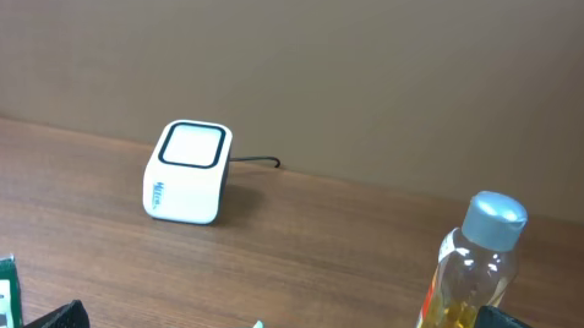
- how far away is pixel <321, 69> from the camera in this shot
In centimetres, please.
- approximately 58 centimetres
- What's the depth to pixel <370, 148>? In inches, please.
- approximately 24 inches
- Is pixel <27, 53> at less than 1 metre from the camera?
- yes
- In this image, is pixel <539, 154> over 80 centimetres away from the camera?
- no
